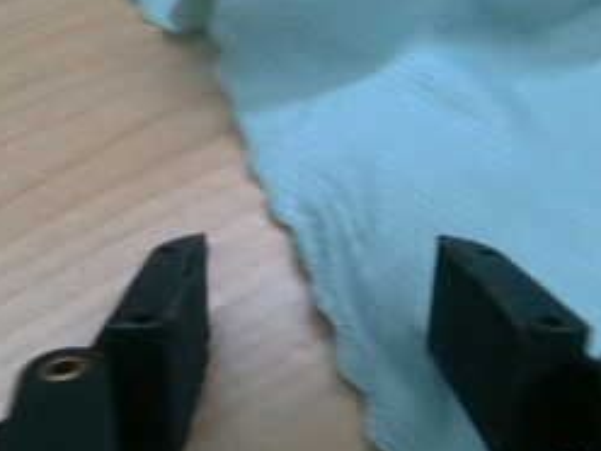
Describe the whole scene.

A pale turquoise textured cloth lies across a light wood-grain surface, with some of the surface showing on the left. The black fingers of a gripper reach in from the bottom of the view, one on each side of the cloth's edge.

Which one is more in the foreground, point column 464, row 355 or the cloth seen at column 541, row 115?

point column 464, row 355

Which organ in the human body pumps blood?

The heart

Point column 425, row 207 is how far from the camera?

13.1 cm

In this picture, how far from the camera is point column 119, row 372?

6.8 cm

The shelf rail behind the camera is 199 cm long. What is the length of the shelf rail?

199 cm

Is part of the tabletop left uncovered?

Yes, part of the tabletop is bare.

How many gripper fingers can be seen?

Two gripper fingers can be seen.

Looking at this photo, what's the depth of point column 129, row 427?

7.0 cm

